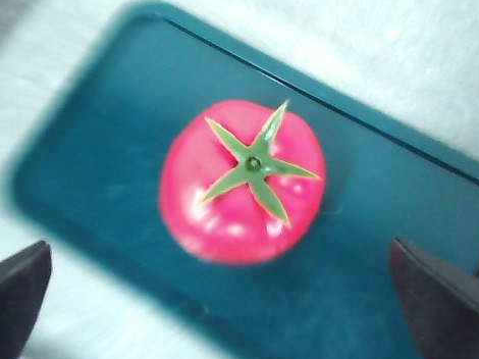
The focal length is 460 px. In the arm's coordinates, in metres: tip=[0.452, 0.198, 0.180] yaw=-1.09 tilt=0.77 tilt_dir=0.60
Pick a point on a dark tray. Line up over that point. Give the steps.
Dark tray: at (111, 156)
Going straight down, the gripper lands at: (247, 295)
Gap right in the picture: about -0.081 m
Gap up in the picture: about 0.078 m
Picture right, in the arm's axes = (cos(yaw), sin(yaw)) = (cos(-1.09), sin(-1.09)) = (0.462, -0.887)
Picture up, in the arm's axes = (-sin(yaw), cos(yaw)) = (0.887, 0.462)
Move = gap right * picture right + gap up * picture up = -0.081 * (0.462, -0.887) + 0.078 * (0.887, 0.462) = (0.032, 0.108) m
New position = tip + move = (0.452, 0.198) + (0.032, 0.108) = (0.484, 0.306) m
Length of the move = sqrt(0.032^2 + 0.108^2) = 0.113 m
Already lined up (within 0.02 m)? 0.113 >= 0.02, so no
